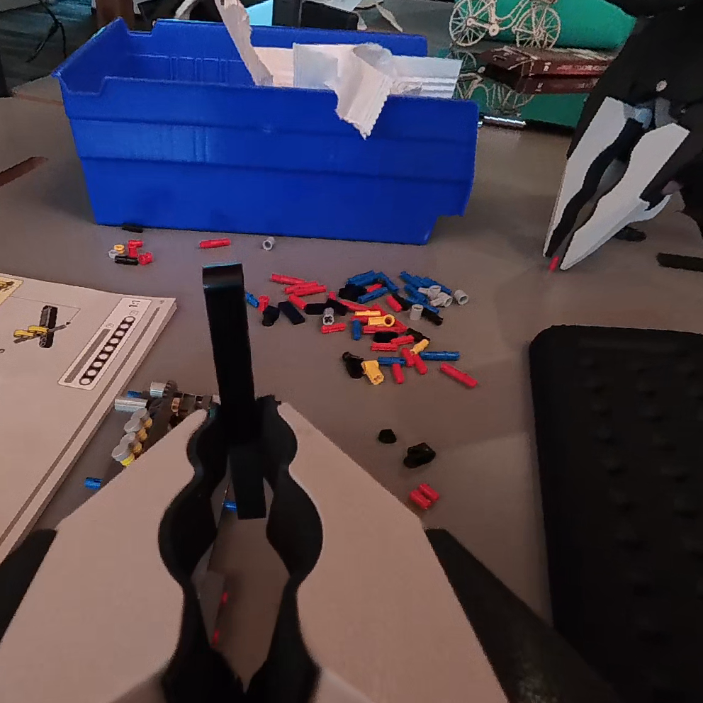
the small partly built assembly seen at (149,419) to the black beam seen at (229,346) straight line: 12.9 cm.
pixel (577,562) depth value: 23.5 cm.
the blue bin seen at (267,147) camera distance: 43.8 cm.
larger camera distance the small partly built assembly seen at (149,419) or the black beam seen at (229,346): The small partly built assembly.
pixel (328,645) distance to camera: 6.9 cm.
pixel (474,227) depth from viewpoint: 54.5 cm.
